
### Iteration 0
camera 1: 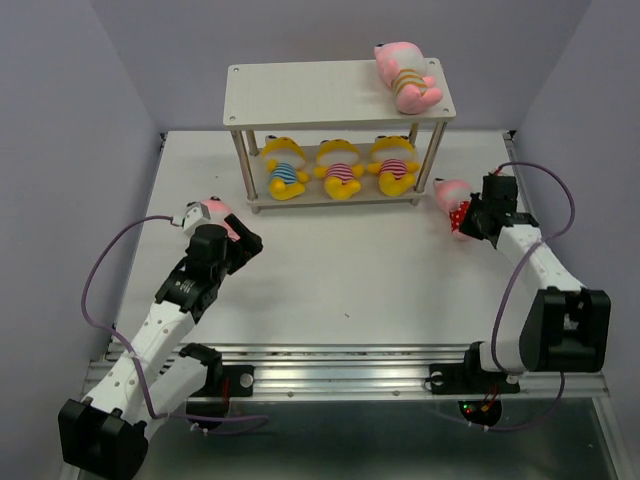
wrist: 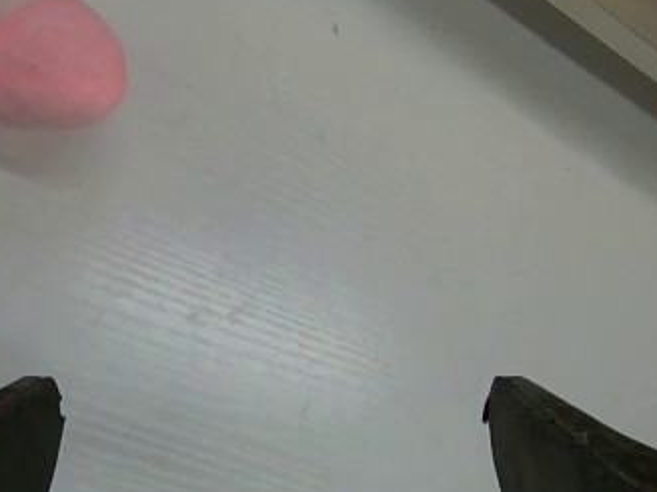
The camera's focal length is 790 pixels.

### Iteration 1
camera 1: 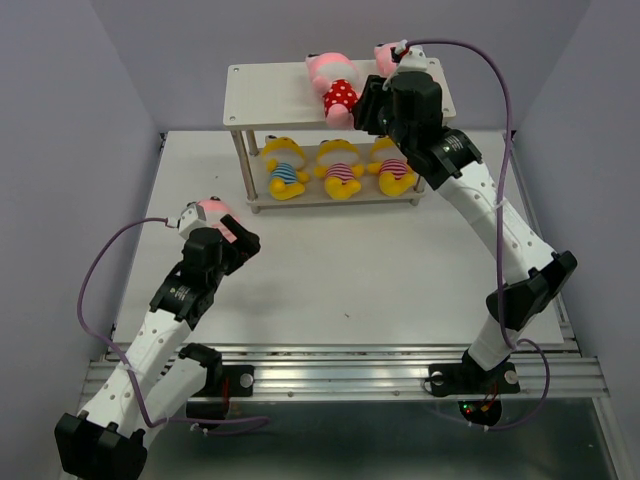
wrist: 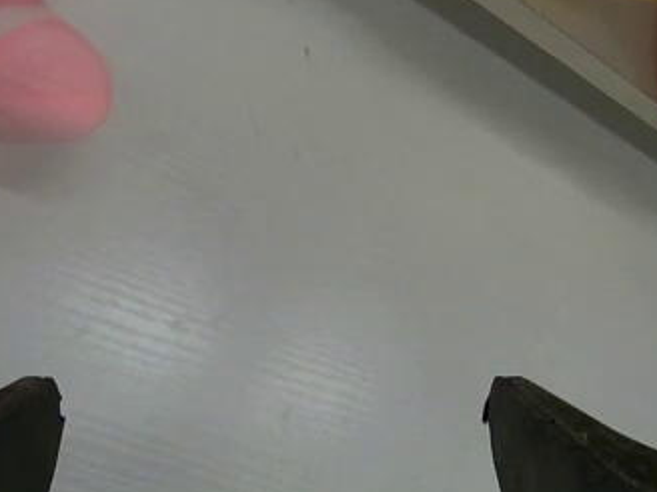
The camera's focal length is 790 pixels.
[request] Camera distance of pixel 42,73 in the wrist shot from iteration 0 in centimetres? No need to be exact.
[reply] 20

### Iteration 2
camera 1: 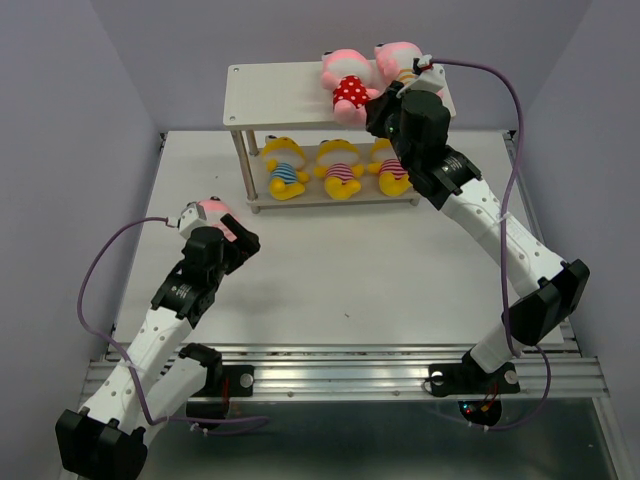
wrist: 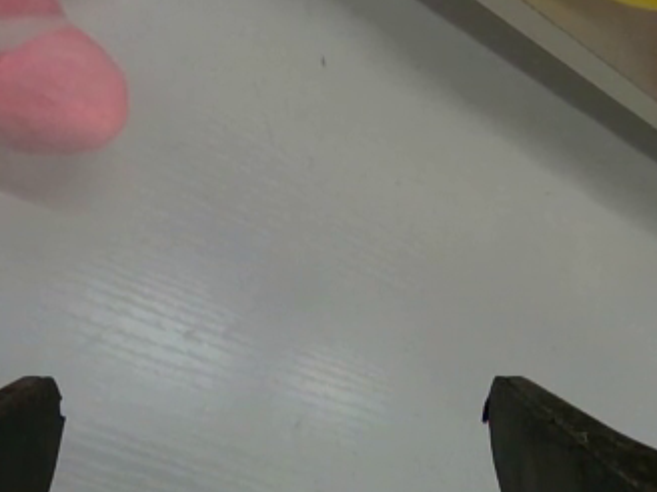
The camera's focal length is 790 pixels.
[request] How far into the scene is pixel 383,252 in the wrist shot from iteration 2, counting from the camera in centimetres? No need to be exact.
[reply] 35
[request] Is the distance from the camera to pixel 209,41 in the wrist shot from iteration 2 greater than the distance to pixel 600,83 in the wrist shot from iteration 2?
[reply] no
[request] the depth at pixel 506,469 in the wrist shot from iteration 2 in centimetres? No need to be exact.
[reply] 14
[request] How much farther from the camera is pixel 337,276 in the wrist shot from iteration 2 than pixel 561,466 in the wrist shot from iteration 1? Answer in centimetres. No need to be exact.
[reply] 23
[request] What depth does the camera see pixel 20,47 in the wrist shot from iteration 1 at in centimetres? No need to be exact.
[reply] 22
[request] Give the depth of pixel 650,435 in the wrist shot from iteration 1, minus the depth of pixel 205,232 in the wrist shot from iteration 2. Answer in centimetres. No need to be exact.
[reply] 16
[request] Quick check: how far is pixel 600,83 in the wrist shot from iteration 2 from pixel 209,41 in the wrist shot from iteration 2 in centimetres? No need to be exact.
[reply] 17
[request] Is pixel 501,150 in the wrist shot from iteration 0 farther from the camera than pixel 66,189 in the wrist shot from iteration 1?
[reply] yes
